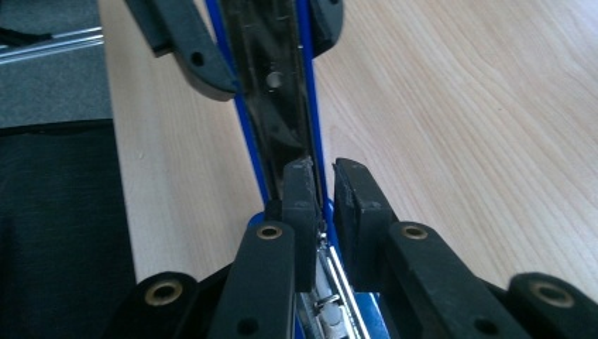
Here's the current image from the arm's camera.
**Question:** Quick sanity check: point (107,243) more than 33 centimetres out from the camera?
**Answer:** no

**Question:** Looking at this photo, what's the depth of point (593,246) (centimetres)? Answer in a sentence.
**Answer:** Point (593,246) sits 16.8 centimetres from the camera.

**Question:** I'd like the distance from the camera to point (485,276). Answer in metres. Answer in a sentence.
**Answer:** The camera is separated from point (485,276) by 0.159 metres.

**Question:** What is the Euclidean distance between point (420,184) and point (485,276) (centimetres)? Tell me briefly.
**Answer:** Straight-line distance, point (420,184) to point (485,276): 5.8 centimetres.

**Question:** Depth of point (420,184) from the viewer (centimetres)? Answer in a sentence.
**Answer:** Along the camera's viewing axis, point (420,184) is 18.0 centimetres out.

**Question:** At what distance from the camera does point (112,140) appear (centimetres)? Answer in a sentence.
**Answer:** Point (112,140) has a depth from the camera of 24.2 centimetres.

